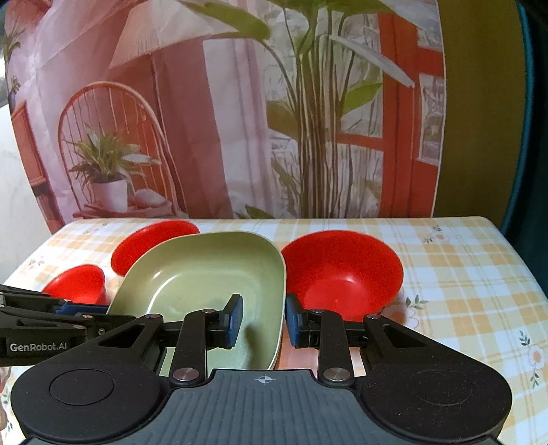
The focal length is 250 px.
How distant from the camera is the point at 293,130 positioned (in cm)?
45.5

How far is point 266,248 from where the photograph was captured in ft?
0.572

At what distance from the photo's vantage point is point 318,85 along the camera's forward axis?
1.281ft

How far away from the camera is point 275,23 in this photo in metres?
0.336

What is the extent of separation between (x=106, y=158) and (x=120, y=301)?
0.611 m

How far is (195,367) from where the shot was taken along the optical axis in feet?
0.195

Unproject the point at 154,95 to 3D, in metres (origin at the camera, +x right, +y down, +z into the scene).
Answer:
(-0.241, -0.319, 0.465)

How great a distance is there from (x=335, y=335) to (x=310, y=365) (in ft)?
0.581

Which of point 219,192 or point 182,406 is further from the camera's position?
point 219,192

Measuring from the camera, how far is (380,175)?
0.454m

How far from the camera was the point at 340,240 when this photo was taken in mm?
296

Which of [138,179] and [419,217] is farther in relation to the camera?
[138,179]

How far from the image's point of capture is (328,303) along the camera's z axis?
0.288 metres

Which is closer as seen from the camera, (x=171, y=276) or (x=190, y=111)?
(x=171, y=276)

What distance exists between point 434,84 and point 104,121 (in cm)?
76.2

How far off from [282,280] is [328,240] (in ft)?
0.524

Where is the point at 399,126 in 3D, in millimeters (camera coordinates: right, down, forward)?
(253, -210, 396)
